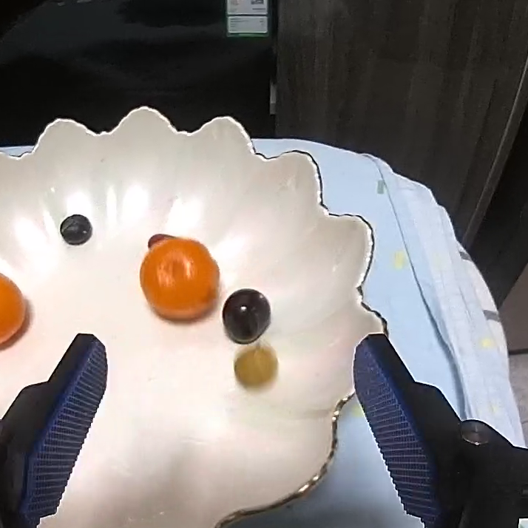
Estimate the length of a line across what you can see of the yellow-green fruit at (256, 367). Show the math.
Actual span ≈ 2.4 cm
Edge pixels: (256, 344), (256, 390)
Apparent span = 390 − 344 = 46 px
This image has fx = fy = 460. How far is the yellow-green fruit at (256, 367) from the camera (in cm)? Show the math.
Distance from the camera = focal length × actual span ÷ apparent span = 460 × 2.4 ÷ 46 = 24.0 cm
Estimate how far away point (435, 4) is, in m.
0.421
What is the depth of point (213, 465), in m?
0.187
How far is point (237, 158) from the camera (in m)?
0.290
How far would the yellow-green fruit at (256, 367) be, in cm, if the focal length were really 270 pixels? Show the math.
Distance from the camera = focal length × actual span ÷ apparent span = 270 × 2.4 ÷ 46 = 14.1 cm
